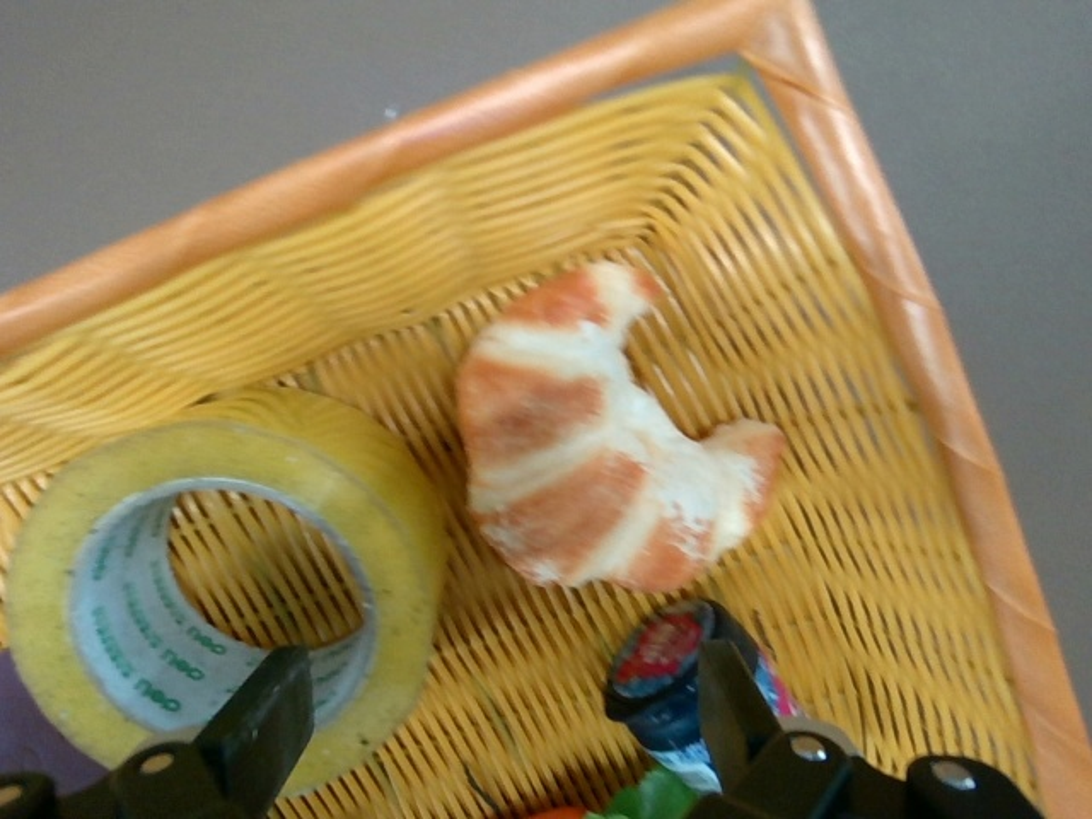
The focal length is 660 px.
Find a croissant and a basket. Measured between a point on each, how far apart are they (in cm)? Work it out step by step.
Croissant: at (589, 487), depth ≈ 17.8 cm
Basket: at (343, 277), depth ≈ 17.4 cm
Offset across the image ≈ 8.6 cm
Depth offset = 17.8 - 17.4 = 0.4 cm
Total distance = √(offset across the image² + depth offset²) = √(8.6² + 0.4²) = 8.6 cm
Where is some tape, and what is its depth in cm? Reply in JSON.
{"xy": [123, 664], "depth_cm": 19.0}
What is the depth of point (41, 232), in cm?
21.2
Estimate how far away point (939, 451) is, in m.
0.169
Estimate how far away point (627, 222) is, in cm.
19.8
